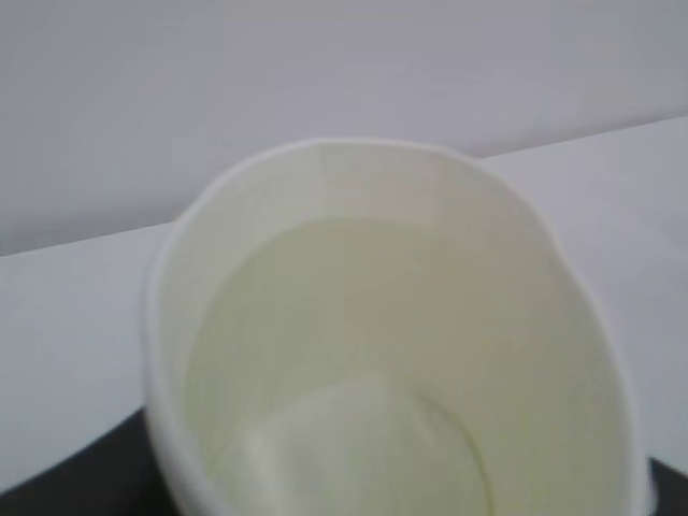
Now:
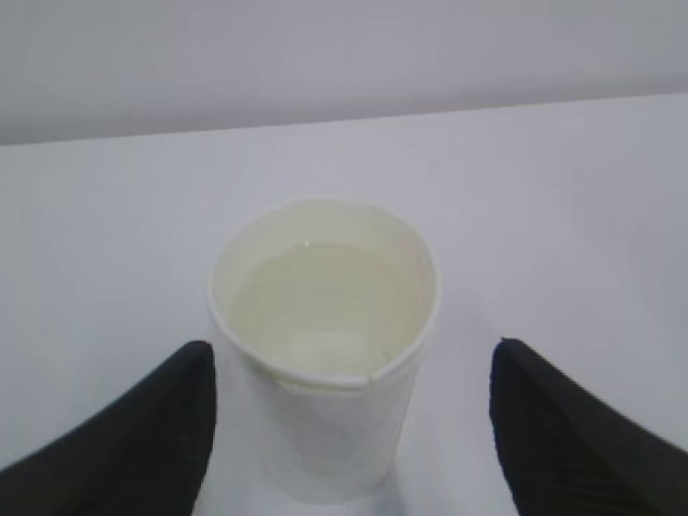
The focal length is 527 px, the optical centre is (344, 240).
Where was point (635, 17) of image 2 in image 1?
[381, 91]
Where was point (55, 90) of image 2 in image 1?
out of view
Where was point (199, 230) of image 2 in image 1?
out of view
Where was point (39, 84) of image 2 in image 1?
out of view
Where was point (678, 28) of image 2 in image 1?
[425, 97]
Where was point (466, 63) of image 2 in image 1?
[213, 149]
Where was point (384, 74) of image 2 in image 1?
[115, 169]
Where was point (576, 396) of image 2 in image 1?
on the gripper
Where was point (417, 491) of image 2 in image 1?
out of view
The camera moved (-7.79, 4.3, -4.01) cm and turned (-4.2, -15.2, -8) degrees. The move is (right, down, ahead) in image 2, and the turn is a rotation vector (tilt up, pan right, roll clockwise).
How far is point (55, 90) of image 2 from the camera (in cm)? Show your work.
Same point in image 1: out of view, so can't triangulate
Depth ≈ 38.9 cm
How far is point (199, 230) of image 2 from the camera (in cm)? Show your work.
Same point in image 1: out of view, so can't triangulate
Depth ≈ 31.7 cm
